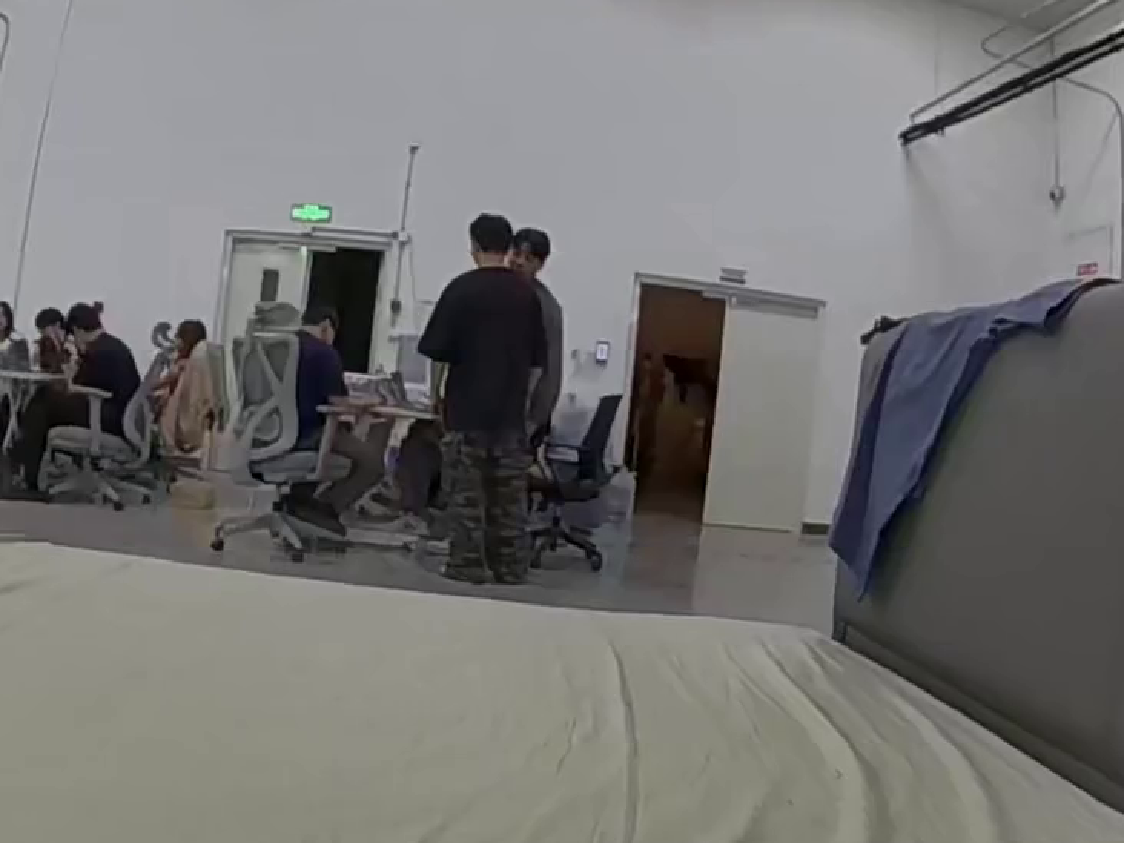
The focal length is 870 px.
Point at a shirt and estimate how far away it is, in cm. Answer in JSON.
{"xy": [490, 329], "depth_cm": 383.1}
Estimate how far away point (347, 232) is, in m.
7.169
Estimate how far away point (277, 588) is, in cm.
130.5
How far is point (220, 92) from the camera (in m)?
7.039
